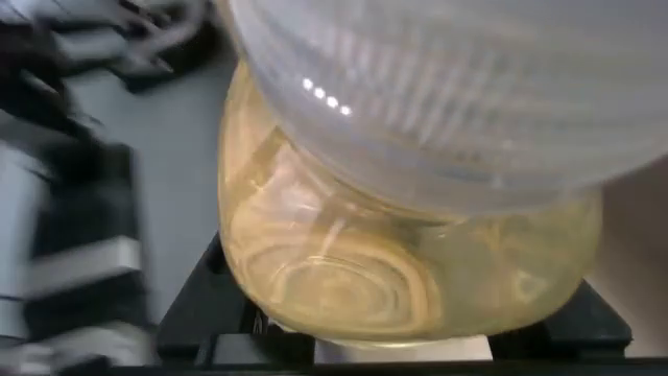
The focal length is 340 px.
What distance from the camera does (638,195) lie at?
0.395 meters

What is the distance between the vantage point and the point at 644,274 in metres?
0.347

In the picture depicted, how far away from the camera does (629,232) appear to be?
1.222 ft

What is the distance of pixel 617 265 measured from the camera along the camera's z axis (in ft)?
1.163

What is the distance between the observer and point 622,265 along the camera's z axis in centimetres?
35.4
